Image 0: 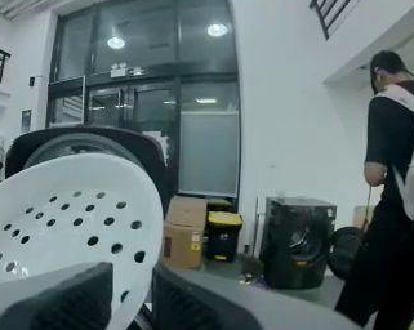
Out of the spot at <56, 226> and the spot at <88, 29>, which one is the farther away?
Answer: The spot at <88, 29>.
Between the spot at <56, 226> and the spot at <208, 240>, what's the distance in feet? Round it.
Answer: 8ft.
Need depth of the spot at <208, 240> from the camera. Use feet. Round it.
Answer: 8ft.
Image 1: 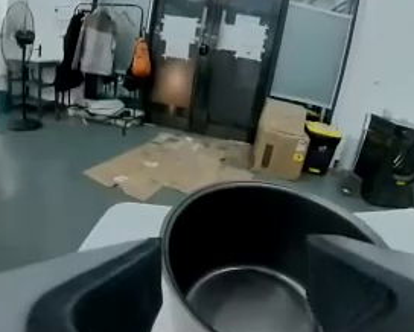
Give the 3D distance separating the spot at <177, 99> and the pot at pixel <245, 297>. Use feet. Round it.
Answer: 10ft.
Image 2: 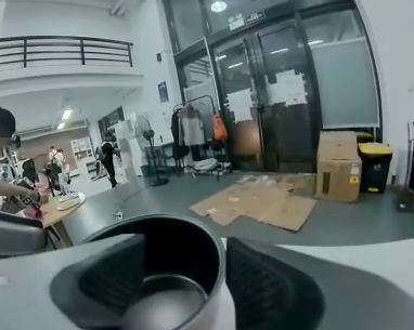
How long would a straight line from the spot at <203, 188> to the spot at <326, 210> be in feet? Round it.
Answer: 6ft.
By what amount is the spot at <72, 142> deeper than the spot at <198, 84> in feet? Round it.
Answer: 7ft.
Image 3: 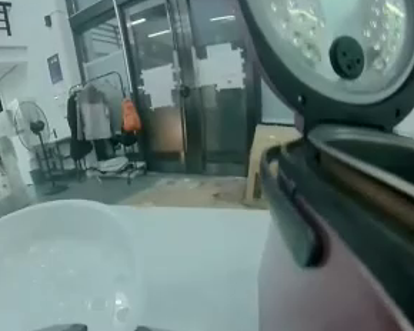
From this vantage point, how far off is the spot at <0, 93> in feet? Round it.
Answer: 11ft.
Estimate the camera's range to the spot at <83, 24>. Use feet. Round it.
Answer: 10ft.
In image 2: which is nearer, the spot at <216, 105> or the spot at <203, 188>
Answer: The spot at <203, 188>.
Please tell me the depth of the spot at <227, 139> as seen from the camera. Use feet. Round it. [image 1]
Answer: 10ft.
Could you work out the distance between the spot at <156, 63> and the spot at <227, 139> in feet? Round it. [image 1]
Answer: 5ft.
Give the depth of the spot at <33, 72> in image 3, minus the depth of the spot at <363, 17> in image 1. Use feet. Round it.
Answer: 4ft.
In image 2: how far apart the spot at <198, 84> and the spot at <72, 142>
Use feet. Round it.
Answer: 20ft.
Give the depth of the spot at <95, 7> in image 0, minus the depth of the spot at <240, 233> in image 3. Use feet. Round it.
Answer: 8ft.
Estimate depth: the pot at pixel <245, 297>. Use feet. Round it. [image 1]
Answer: 1ft.
